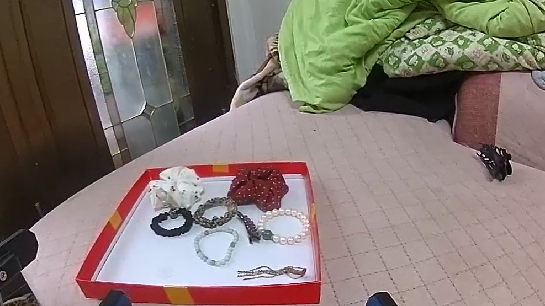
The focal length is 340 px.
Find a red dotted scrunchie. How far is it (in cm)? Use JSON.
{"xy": [261, 186], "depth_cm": 45.9}
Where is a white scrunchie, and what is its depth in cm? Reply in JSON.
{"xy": [178, 186], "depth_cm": 48.2}
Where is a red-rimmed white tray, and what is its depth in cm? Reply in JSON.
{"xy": [142, 263], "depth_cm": 39.2}
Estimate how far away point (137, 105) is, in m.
1.041
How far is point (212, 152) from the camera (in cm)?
66.9
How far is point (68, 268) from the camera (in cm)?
41.7
